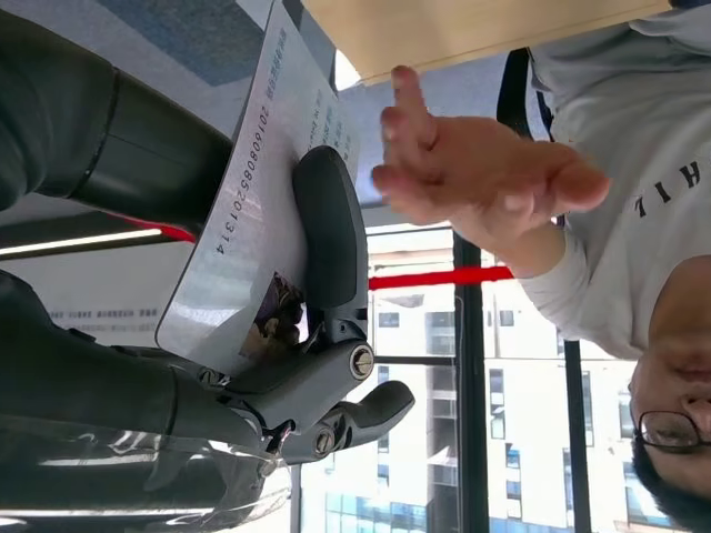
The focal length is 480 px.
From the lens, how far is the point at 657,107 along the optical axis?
2.291ft

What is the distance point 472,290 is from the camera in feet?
11.973

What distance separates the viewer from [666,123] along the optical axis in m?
0.679

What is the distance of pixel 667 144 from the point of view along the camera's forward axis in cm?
66.8

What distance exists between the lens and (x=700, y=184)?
0.640m

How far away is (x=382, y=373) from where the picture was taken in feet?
12.854

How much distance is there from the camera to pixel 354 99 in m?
2.147
